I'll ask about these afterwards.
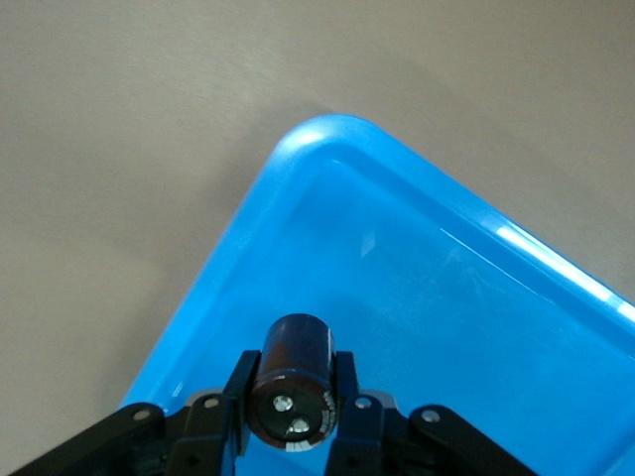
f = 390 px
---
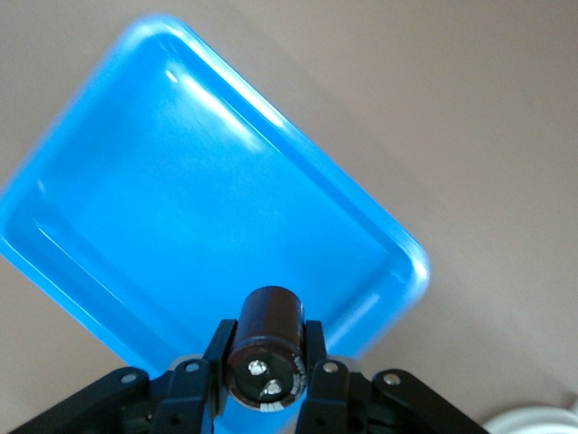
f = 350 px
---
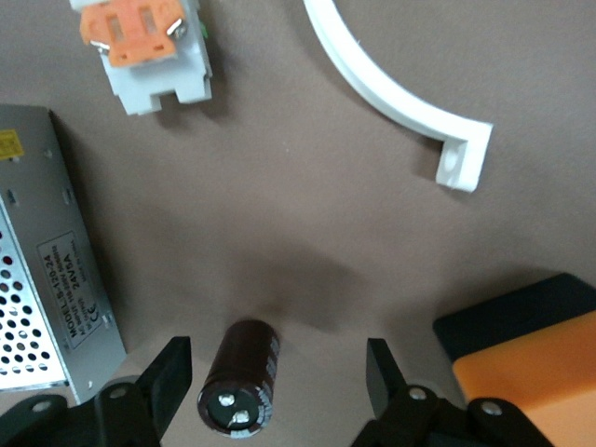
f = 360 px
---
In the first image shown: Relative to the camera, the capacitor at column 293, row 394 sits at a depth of twelve centimetres.
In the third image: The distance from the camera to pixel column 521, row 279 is seventeen centimetres.
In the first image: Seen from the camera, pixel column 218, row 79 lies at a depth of twenty-two centimetres.
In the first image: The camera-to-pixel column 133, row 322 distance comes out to twenty-five centimetres.
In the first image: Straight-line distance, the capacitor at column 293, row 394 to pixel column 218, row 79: eighteen centimetres.
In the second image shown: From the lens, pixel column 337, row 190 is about thirty centimetres away.
